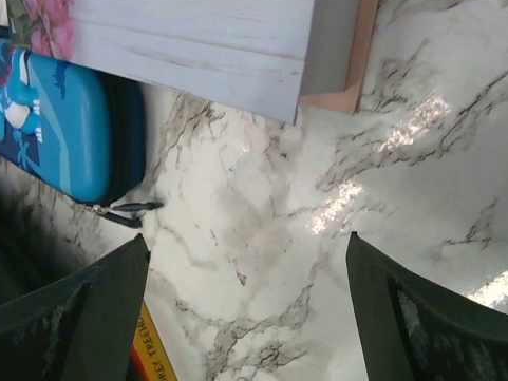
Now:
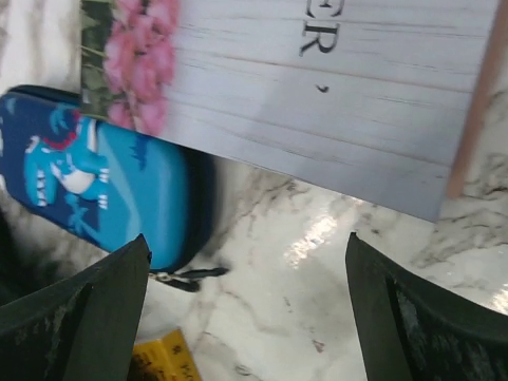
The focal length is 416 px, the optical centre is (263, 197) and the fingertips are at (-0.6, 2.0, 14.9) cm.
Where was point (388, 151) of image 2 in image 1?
[251, 51]
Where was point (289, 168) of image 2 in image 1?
[174, 80]
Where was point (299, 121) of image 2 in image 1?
[176, 28]
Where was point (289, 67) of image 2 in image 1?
out of view
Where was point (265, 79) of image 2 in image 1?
out of view
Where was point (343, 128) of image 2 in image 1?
[212, 30]
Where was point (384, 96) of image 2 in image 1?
out of view
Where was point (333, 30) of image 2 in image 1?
out of view
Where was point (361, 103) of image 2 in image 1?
[224, 0]
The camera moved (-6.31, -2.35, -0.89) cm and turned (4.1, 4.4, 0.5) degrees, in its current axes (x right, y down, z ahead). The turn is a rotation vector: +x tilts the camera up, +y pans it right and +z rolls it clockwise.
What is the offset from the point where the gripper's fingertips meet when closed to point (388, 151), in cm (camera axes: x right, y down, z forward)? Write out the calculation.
Same point in image 1: (251, 51)
Lens distortion: small
Corrected for the turn = (251, 51) rotated by (-4.1, -4.4, -0.5) degrees = (218, 83)
Parallax in x = 218 - 388 = -170 px
Pixels from centre = 218 - 263 = -45 px
Depth = (focal length * move right - pixels from centre * move ahead) / parallax = (416 * (-6.31) - (-45) * (-0.89)) / (-170) = (-2624.96 - 40.05) / (-170) = -2665.01 / (-170) = 15.7 cm
Right of the camera = (x - centre x) * depth / focal length = (388 - 263) * 15.7 / 416 = 4.7 cm
Down from the camera = (y - centre y) * depth / focal length = (151 - 197) * 15.7 / 416 = -1.7 cm
From the fingertips = (right, down, depth) - fingertips = (4.7, -1.7, 15.7) - (-0.6, 2.0, 14.9) = (5.3, -3.7, 0.8) cm
Would closing now pinch that exact spot? no
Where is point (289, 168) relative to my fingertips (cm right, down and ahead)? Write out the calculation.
Same point in image 1: (174, 80)
Lens distortion: small
Corrected for the turn = (174, 80) rotated by (-4.1, -4.4, -0.5) degrees = (141, 111)
Parallax in x = 141 - 289 = -148 px
Pixels from centre = 141 - 263 = -122 px
Depth = (focal length * move right - pixels from centre * move ahead) / parallax = (416 * (-6.31) - (-122) * (-0.89)) / (-148) = (-2624.96 - 108.58) / (-148) = -2733.54 / (-148) = 18.5 cm
Right of the camera = (x - centre x) * depth / focal length = (289 - 263) * 18.5 / 416 = 1.2 cm
Down from the camera = (y - centre y) * depth / focal length = (168 - 197) * 18.5 / 416 = -1.3 cm
From the fingertips = (right, down, depth) - fingertips = (1.2, -1.3, 18.5) - (-0.6, 2.0, 14.9) = (1.8, -3.3, 3.6) cm
Would closing now pinch that exact spot? no
